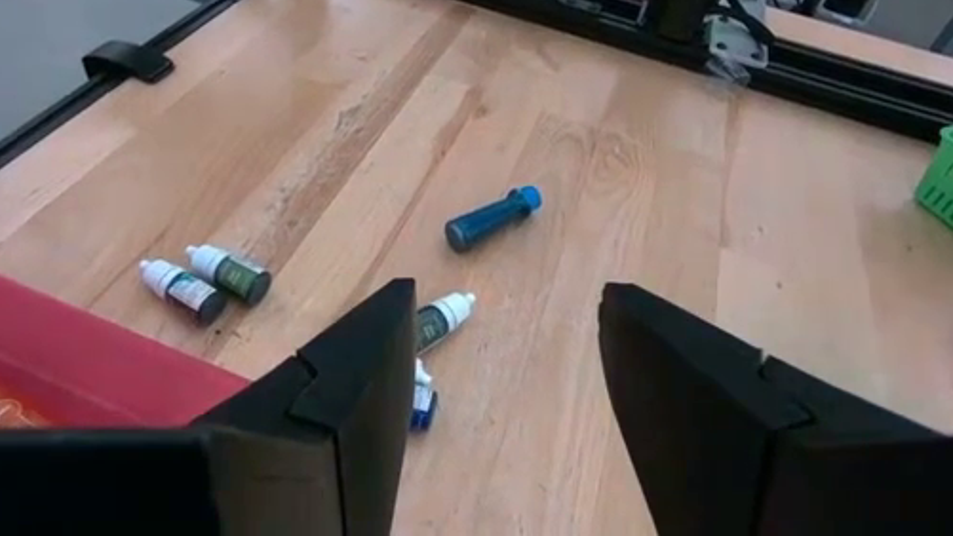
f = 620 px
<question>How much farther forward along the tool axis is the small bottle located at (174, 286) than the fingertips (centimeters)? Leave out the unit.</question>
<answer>16.9</answer>
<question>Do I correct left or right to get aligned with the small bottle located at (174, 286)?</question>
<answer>left</answer>
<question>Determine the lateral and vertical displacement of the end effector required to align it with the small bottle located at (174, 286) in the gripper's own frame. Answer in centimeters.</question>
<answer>14.4 to the left / 9.1 down</answer>
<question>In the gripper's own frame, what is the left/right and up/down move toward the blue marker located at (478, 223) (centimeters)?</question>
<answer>0.8 to the right / 8.3 down</answer>
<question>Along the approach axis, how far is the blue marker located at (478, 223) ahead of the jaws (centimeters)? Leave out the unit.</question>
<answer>23.0</answer>
